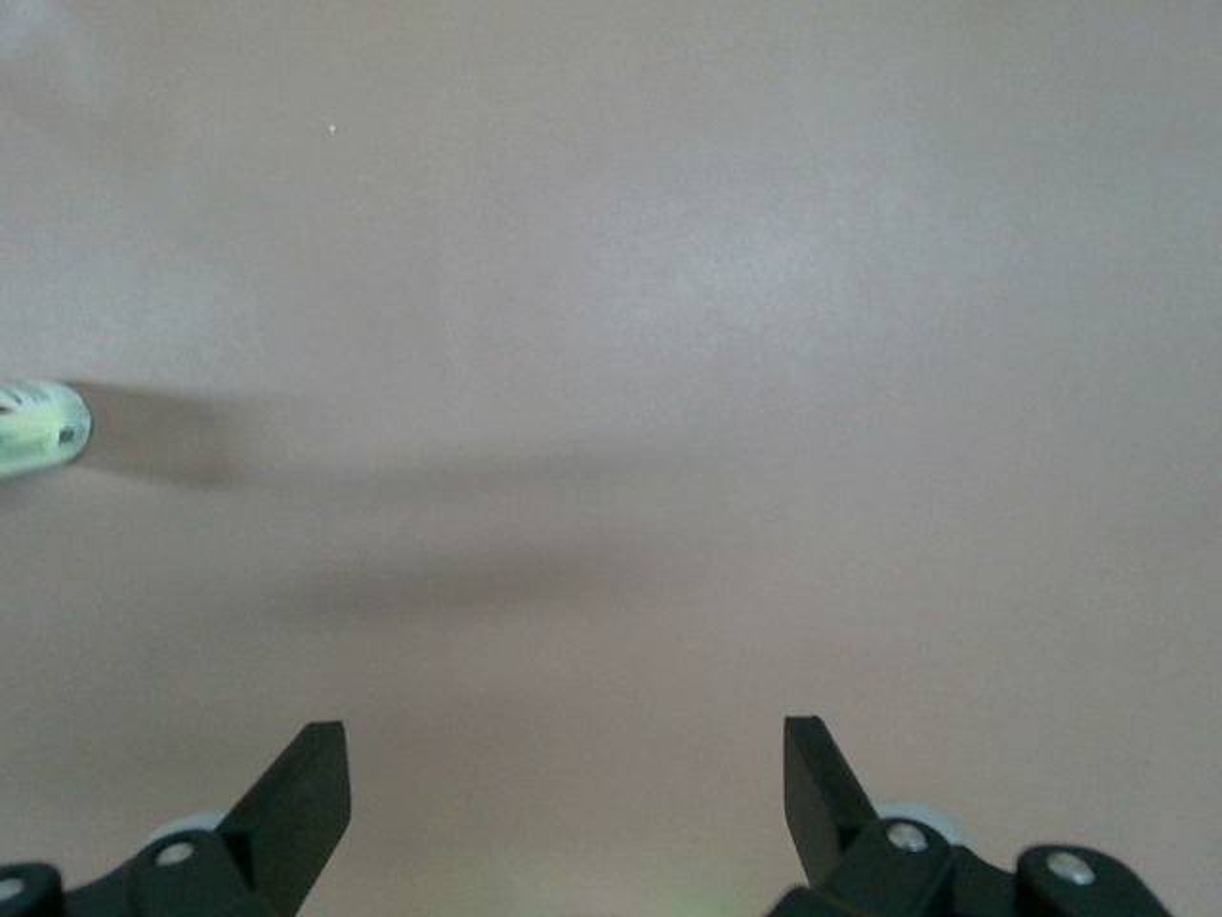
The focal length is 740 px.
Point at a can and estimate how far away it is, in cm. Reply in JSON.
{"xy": [44, 415], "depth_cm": 58.1}
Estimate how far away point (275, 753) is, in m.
0.680
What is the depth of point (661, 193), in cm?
59.9
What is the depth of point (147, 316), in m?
0.621
